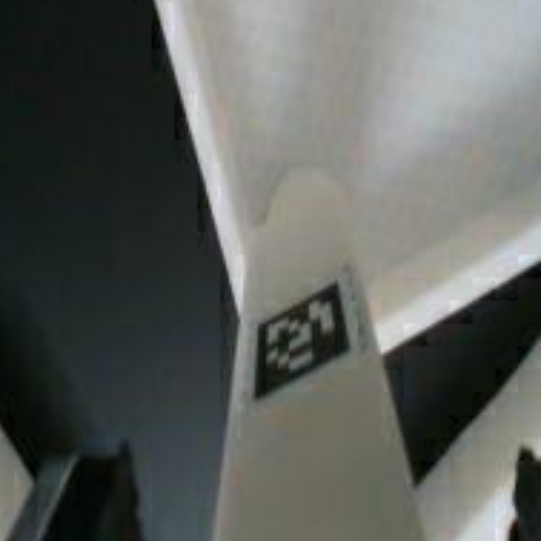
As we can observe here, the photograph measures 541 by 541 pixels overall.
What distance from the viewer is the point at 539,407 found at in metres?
0.168

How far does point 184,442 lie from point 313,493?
0.143 m

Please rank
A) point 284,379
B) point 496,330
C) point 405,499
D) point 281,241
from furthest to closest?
point 496,330
point 281,241
point 284,379
point 405,499

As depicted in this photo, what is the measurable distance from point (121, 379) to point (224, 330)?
0.159 feet

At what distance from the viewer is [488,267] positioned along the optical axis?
15.4 centimetres

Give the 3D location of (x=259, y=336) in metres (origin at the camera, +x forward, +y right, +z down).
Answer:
(0.110, -0.003, 0.009)

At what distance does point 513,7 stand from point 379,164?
0.058 meters

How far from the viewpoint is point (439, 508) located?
18.2cm

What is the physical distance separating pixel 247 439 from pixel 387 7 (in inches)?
4.64

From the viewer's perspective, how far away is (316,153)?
17.8cm

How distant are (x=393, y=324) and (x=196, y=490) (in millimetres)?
104

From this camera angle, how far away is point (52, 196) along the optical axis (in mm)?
194

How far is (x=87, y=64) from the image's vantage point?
18.2 centimetres

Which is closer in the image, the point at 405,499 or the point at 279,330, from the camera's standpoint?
the point at 405,499

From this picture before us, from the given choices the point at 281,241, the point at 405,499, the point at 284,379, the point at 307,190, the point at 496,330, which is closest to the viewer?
the point at 405,499

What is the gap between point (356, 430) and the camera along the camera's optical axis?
0.260 ft

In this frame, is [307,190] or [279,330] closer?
[279,330]

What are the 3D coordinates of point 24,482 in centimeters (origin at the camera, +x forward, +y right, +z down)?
(21.0, -11.0, 5.3)

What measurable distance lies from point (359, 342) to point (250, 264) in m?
0.053

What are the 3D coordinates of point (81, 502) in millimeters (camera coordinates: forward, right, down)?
(77, -31, 22)

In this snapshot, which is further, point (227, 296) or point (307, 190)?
point (227, 296)

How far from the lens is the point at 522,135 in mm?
169

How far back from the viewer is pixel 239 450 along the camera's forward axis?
0.283 ft
